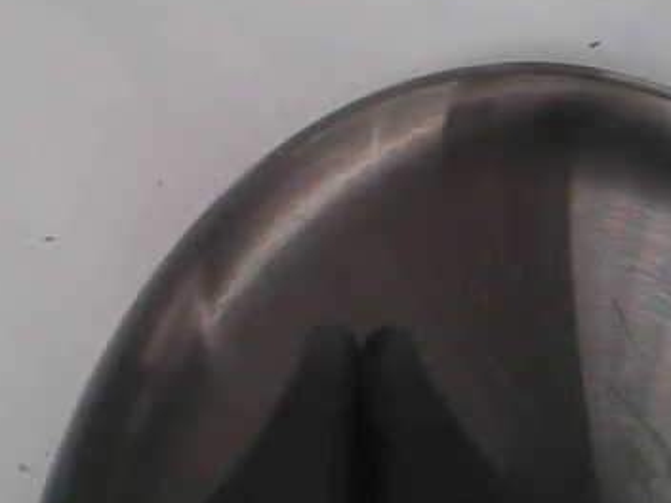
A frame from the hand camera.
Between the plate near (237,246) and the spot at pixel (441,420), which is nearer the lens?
Pretty sure it's the spot at pixel (441,420).

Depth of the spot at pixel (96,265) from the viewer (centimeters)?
19.7 cm from the camera.

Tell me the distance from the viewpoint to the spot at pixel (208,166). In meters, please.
It's roughly 0.210 m from the lens.

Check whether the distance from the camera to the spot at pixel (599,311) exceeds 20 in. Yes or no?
No.

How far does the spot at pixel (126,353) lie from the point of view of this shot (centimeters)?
Looks like 19.1 cm.

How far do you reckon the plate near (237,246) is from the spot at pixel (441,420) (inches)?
I'd say 4.6 in.

